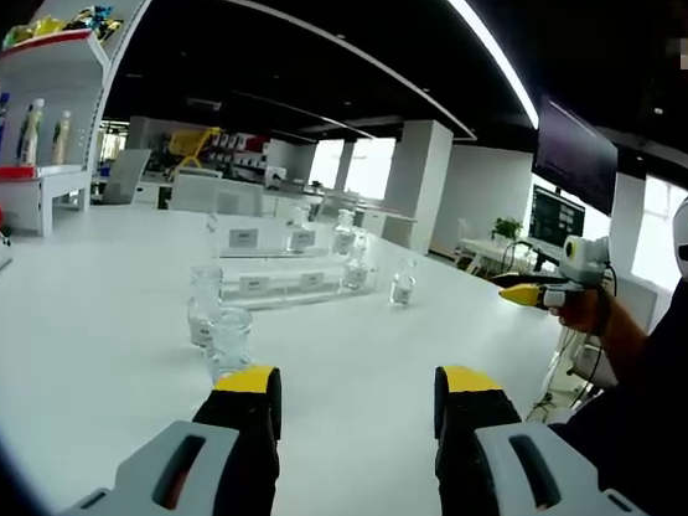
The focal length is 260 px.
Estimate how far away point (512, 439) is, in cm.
4.1
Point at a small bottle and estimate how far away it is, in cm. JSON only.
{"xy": [404, 280], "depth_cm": 51.6}
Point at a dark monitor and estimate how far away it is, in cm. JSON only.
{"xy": [555, 218], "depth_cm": 85.9}
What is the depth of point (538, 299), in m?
0.29
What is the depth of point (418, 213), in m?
4.45
